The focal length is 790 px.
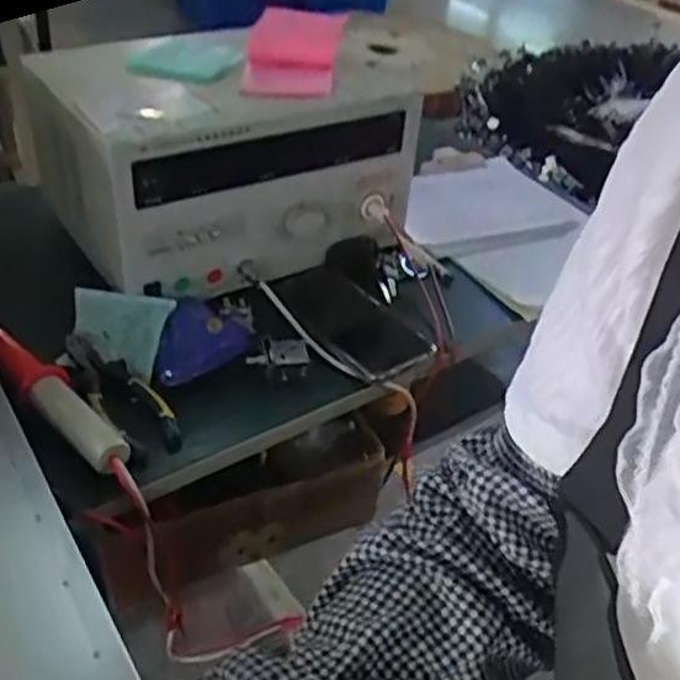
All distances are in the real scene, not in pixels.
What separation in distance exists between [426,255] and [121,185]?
0.345m

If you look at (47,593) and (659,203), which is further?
(47,593)

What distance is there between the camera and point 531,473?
1.147 feet

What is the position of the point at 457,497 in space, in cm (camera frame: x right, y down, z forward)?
(5.6, 7.5, 37.3)

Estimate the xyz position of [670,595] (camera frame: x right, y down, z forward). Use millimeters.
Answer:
(92, 71, 220)

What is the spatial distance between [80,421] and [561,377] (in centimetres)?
40.6

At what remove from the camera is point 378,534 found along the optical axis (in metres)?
0.359

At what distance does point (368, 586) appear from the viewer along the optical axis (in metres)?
0.354

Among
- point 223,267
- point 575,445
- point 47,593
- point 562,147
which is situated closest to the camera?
point 575,445

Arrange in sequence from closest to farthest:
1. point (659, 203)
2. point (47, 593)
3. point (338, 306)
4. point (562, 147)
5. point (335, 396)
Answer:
point (659, 203)
point (47, 593)
point (335, 396)
point (338, 306)
point (562, 147)

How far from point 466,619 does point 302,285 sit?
20.50 inches

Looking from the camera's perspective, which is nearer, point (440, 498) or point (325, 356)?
point (440, 498)

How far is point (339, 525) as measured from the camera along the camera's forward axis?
78.4 cm

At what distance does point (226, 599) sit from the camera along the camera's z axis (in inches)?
50.46

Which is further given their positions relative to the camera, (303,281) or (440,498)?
(303,281)

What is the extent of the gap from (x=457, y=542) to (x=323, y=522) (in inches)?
16.83

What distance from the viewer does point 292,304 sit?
83.1 centimetres

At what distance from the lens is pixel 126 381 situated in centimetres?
66.2

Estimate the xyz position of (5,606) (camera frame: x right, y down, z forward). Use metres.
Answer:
(-0.247, 0.197, 0.571)

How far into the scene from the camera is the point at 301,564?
95.4 centimetres

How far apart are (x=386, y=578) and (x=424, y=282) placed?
19.76 inches

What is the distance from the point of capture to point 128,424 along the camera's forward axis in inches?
24.44

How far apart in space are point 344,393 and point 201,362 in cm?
12.8
